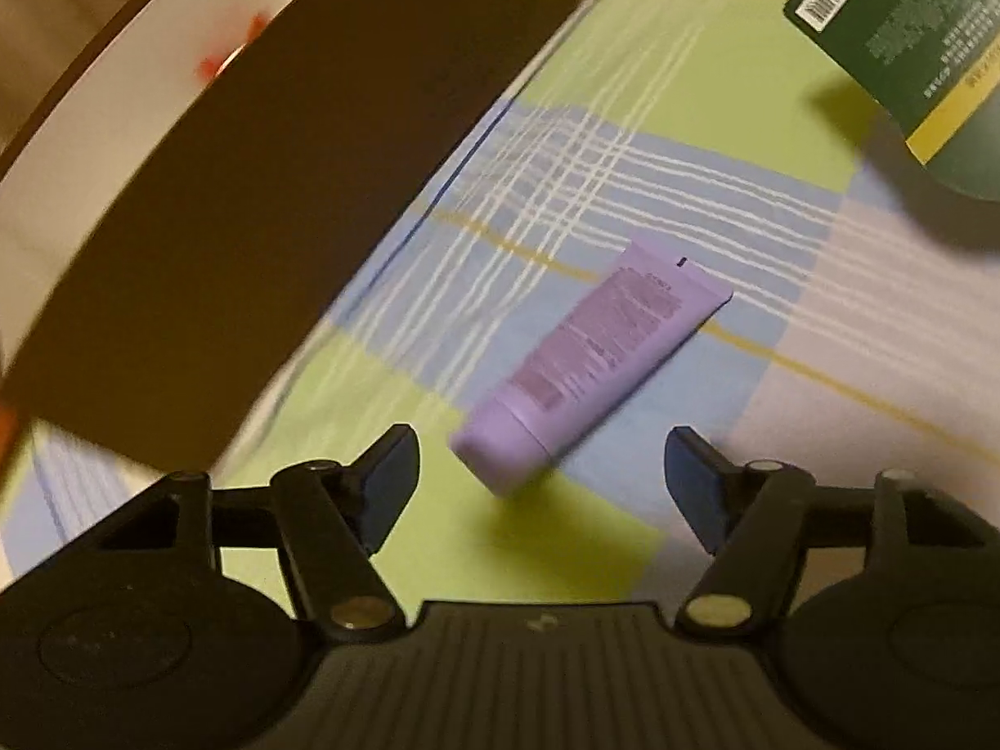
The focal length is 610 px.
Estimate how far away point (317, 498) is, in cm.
9.2
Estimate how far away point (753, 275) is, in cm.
21.3
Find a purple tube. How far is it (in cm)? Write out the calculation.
Position in the image: (594, 350)
Edges: (552, 330), (623, 402)
Size in the image = √((623 − 552)² + (402 − 330)²) = 101 px
Actual size ≈ 3.4 cm
Distance from the camera = focal length × actual size ÷ size in the image = 610 × 3.4 ÷ 101 = 20.5 cm
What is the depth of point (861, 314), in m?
0.192
